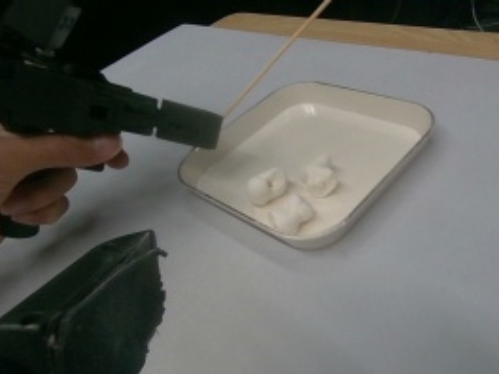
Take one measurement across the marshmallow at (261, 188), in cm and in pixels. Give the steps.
Physical size ≈ 2.8 cm
Opposite edges: (247, 196), (285, 177)
Size in pixels = sqrt((285 - 247)^2 + (196 - 177)^2) = 42 px
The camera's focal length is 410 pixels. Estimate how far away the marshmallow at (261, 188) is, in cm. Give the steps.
Depth = focal length * physical size / size in pixels = 410 * 2.8 / 42 = 27.3 cm
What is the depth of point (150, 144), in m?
0.382
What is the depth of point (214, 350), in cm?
21.5
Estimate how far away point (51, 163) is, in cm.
23.3
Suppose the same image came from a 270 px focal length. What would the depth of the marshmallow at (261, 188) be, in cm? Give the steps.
Depth = focal length * physical size / size in pixels = 270 * 2.8 / 42 = 18.0 cm
